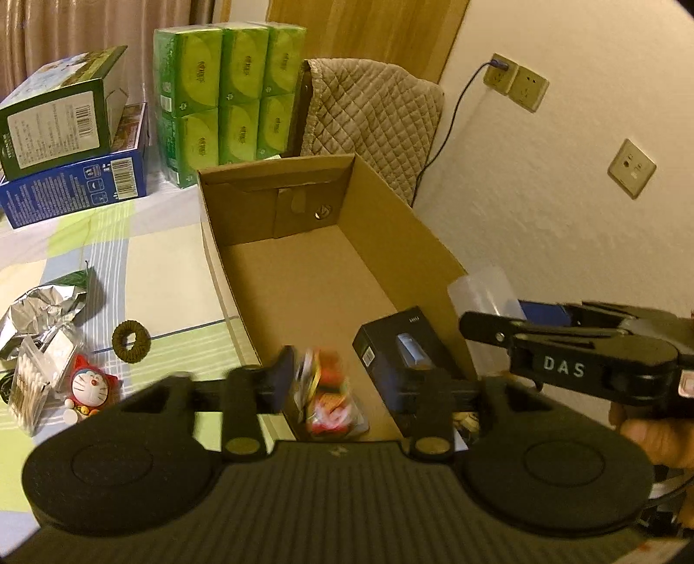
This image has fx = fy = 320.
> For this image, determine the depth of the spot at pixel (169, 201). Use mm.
461mm
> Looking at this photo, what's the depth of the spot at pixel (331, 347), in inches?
14.5in
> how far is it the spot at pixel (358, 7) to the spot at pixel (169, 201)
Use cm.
55.0cm
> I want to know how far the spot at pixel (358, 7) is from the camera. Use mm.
512mm
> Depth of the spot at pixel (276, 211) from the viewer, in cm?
41.7cm
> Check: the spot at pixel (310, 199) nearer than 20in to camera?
yes
